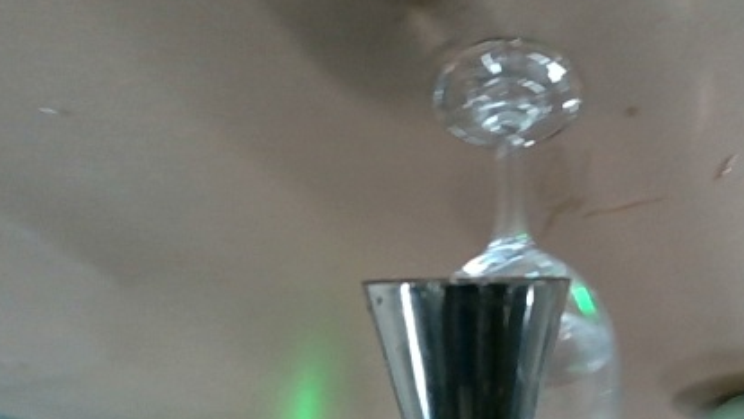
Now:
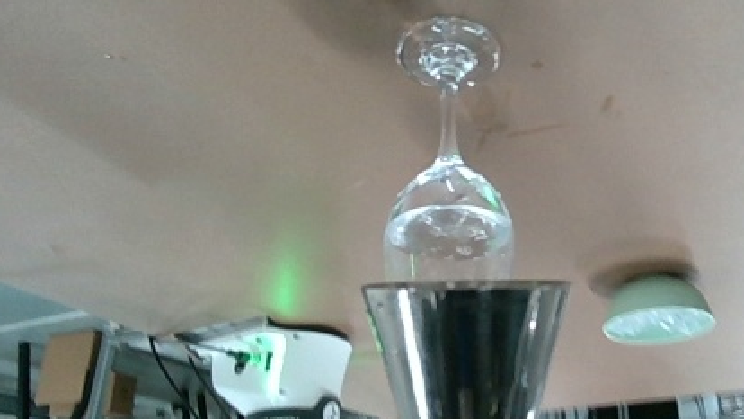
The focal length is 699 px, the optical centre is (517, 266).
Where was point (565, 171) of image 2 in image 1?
[656, 262]
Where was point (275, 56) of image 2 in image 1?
[270, 105]
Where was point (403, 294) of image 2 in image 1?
moved
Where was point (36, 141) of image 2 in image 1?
out of view
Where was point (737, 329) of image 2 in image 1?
out of view
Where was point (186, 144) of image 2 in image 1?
[163, 231]
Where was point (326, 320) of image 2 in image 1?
out of view
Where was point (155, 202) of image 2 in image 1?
[134, 306]
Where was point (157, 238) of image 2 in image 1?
[142, 350]
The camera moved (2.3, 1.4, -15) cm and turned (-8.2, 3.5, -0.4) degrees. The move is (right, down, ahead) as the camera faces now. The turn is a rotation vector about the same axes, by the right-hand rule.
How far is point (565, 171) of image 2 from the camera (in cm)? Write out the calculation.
Same point in image 1: (656, 262)
Lens distortion: small
Corrected for the turn = (656, 262) rotated by (8.2, -3.5, 0.4) degrees = (614, 163)
Parallax in x = 614 - 565 = 49 px
Pixels from centre = 614 - 517 = 97 px
Depth = (focal length * move right - pixels from centre * move ahead) / parallax = (699 * 2.3 - 97 * (-15)) / 49 = (1607.7 - (-1455)) / 49 = 3062.7 / 49 = 62.5 cm
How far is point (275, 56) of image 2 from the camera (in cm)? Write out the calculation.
Same point in image 1: (270, 105)
Lens distortion: small
Corrected for the turn = (270, 105) rotated by (8.2, -3.5, 0.4) degrees = (210, -12)
Parallax in y = -12 - 56 = -68 px
Pixels from centre = -12 - 266 = -278 px
Depth = (focal length * move down - pixels from centre * move ahead) / parallax = (699 * 1.4 - (-278) * (-15)) / (-68) = (978.6 - 4170) / (-68) = -3191.4 / (-68) = 46.9 cm
